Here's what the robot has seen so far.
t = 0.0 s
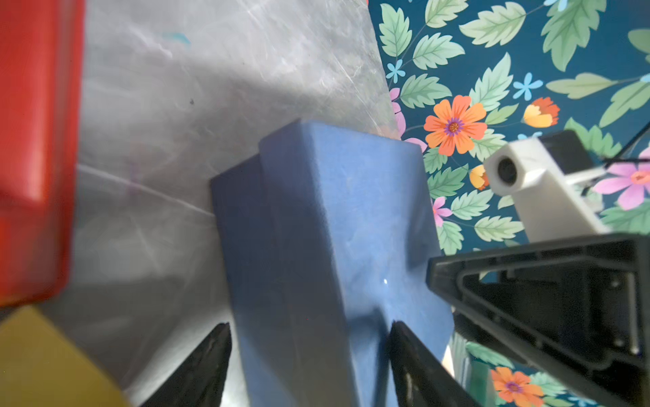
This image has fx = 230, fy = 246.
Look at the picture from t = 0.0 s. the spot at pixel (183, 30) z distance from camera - 0.123 meters
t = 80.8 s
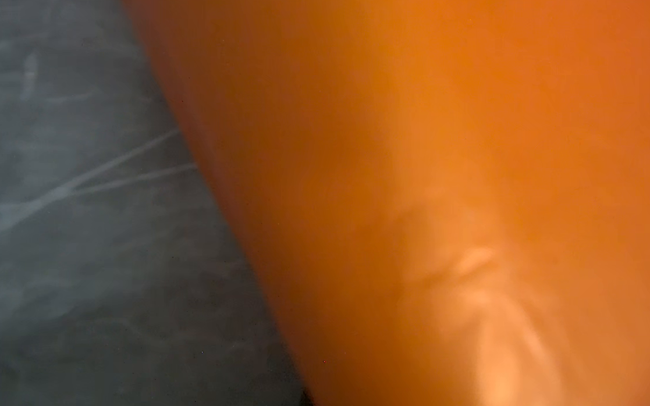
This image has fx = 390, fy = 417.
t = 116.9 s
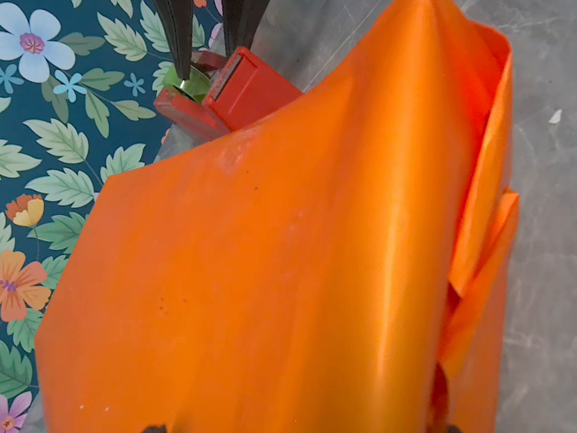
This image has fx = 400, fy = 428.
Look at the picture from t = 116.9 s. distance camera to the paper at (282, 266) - 0.102 meters
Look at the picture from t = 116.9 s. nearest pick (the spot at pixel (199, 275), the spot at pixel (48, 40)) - the spot at pixel (199, 275)
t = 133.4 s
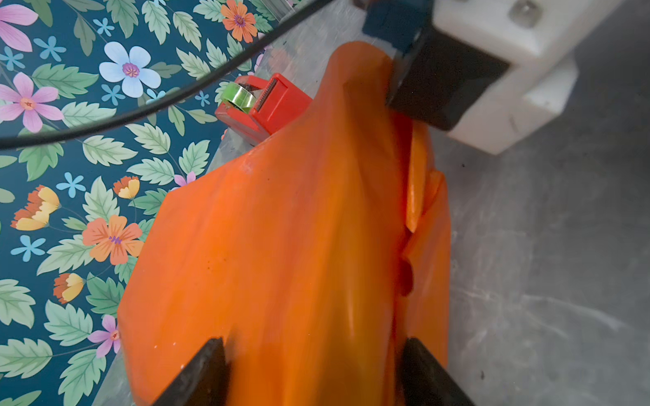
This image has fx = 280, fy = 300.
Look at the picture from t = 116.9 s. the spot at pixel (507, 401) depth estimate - 0.119 meters
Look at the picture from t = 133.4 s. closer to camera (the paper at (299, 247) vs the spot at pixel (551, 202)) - the paper at (299, 247)
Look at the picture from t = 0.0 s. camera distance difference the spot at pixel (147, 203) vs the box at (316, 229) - 0.023 meters
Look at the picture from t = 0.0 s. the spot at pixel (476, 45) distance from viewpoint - 0.319 meters
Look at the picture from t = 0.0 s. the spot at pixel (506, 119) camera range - 0.327 meters
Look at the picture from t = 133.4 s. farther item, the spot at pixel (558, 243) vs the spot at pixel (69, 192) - the spot at pixel (69, 192)
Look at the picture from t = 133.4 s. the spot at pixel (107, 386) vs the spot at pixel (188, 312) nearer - the spot at pixel (188, 312)
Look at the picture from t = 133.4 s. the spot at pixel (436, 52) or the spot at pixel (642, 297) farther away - the spot at pixel (642, 297)
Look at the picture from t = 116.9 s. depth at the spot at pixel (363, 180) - 0.087 meters
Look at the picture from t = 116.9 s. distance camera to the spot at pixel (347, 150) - 0.098 meters
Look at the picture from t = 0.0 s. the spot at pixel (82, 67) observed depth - 0.090 meters
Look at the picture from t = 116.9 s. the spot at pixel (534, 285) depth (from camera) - 0.130 meters
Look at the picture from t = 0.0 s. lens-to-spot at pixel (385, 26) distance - 0.376 meters
